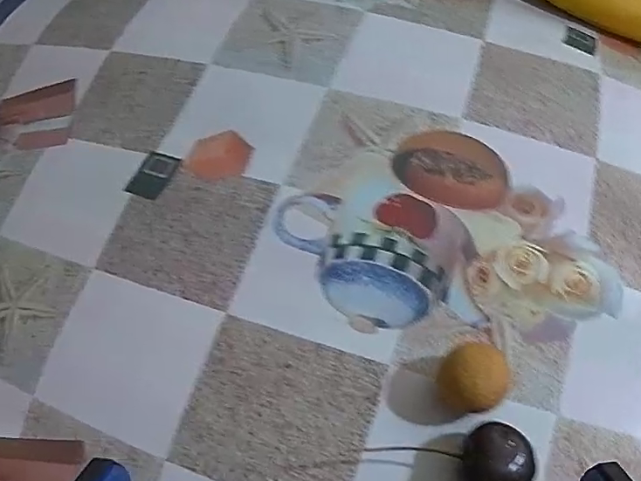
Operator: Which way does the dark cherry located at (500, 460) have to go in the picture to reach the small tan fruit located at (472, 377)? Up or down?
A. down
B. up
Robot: B.
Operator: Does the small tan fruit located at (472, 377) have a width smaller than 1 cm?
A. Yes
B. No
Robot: B.
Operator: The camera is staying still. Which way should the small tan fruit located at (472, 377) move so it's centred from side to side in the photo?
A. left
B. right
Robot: A.
